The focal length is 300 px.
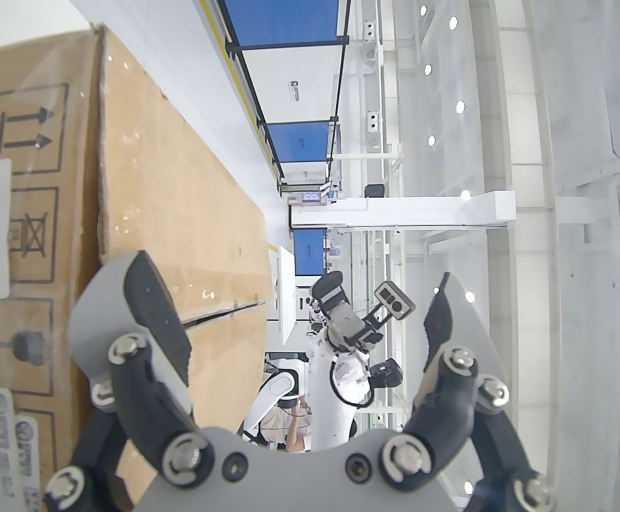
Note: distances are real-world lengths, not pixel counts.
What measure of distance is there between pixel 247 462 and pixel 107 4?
175.0cm

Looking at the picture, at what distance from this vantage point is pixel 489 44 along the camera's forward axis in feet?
14.805

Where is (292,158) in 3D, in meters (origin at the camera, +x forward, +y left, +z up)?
(4.972, 0.298, 1.660)

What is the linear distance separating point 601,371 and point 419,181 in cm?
417.1

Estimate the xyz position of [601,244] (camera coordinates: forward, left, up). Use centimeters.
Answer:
(341.9, -348.1, 14.4)

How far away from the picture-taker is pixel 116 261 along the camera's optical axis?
0.316ft

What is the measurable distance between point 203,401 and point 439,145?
6.582 meters

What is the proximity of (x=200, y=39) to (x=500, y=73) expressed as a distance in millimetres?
4267

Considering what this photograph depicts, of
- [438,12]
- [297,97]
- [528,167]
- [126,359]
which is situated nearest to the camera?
[126,359]

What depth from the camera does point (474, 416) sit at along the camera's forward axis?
0.237ft

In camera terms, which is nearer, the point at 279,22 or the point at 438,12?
the point at 279,22

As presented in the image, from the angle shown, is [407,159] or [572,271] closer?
[572,271]

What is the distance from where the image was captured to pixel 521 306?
4086 millimetres

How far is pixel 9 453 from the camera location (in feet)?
0.290

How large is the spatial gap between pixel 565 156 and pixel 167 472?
206.44 inches

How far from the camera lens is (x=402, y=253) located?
6166mm

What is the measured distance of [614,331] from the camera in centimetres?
315.0

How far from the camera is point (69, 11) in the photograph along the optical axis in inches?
9.78

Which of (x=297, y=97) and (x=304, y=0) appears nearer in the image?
(x=304, y=0)

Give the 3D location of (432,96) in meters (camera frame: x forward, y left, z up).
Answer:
(5.720, -2.368, 3.087)

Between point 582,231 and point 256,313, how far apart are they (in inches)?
192.74

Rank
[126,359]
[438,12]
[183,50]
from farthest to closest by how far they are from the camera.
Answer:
[438,12] → [183,50] → [126,359]

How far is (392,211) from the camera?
5406 mm
